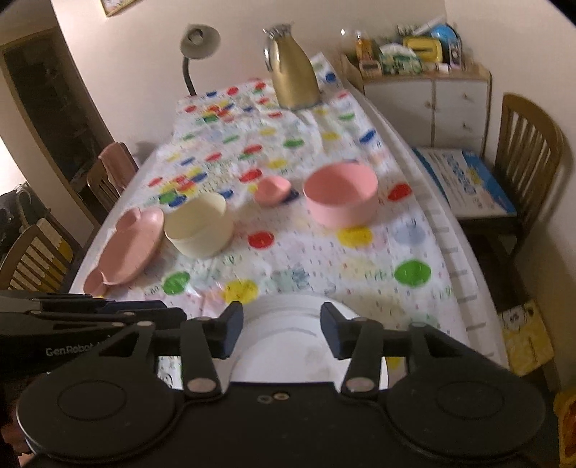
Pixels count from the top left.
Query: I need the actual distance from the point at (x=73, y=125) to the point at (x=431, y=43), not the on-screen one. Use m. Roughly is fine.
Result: ~3.47m
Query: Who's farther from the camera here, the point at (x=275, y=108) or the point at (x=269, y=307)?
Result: the point at (x=275, y=108)
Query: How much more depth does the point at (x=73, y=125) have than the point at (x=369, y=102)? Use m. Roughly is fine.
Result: ~1.50m
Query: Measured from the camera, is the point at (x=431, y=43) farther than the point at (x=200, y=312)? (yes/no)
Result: yes
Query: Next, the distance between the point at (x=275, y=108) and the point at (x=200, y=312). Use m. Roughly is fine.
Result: ~0.70m
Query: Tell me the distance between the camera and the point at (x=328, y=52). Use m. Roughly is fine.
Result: ~0.98m
